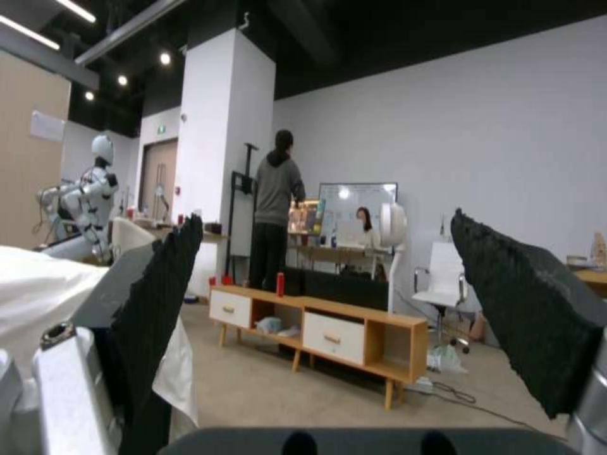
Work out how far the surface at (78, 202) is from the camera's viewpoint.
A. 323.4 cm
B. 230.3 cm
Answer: B
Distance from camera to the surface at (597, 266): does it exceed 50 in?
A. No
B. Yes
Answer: B
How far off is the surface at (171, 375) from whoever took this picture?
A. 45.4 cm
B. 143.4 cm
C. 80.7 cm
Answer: C
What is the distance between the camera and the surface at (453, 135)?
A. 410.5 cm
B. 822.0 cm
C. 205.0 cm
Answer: A
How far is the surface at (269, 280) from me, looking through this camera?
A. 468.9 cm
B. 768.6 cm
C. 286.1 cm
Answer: C
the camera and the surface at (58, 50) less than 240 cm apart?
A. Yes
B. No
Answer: B
